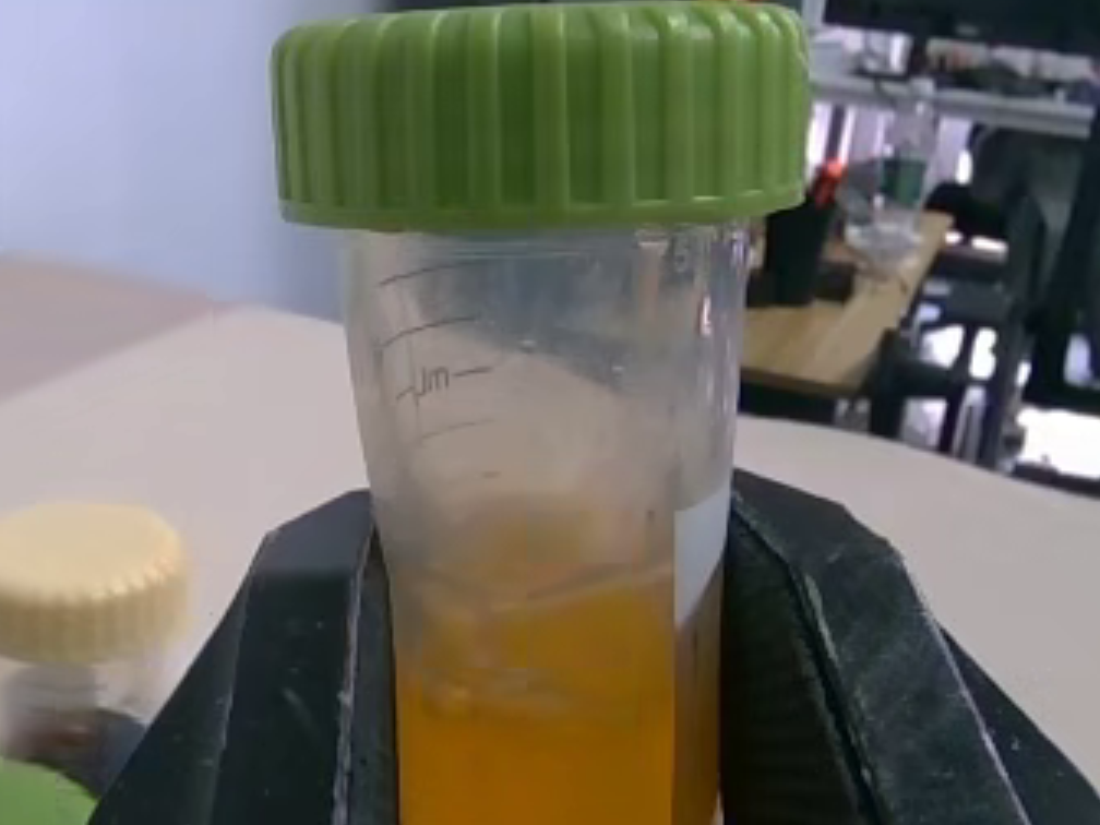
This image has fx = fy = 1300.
Width of the green cap at (548,112) please. 1.2 cm
Looking at this picture, how long is the green cap at (548,112)? 3.2 cm
What distance separates the green cap at (548,112) from the camera? 7.0 cm
